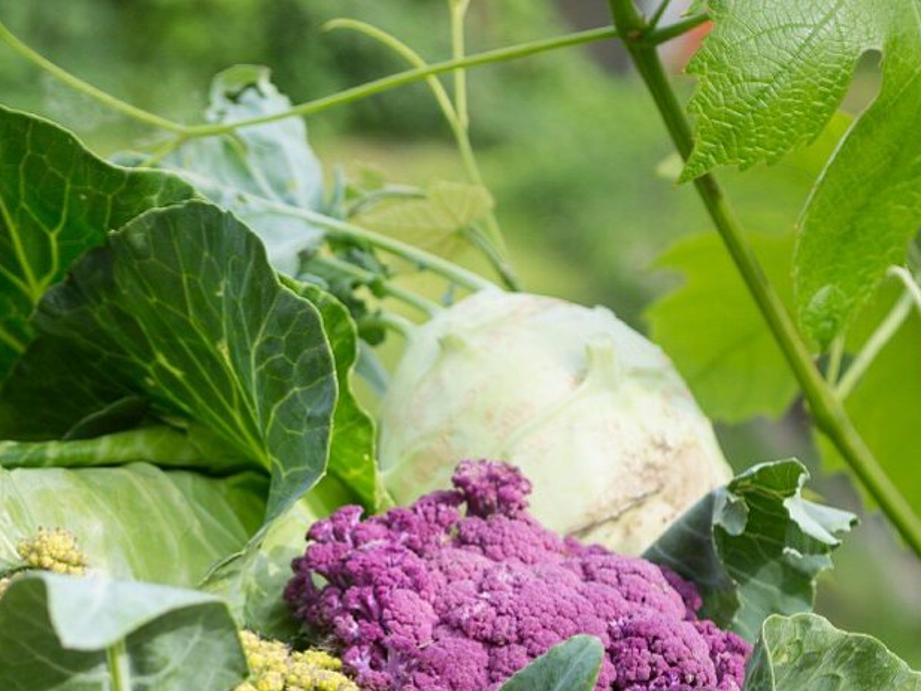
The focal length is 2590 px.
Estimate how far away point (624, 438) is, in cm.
98.4
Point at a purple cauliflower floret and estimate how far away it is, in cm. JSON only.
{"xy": [503, 615], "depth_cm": 85.5}
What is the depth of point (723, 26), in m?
0.834
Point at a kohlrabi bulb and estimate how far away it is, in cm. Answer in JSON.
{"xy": [550, 415], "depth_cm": 98.4}
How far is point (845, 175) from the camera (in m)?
0.874
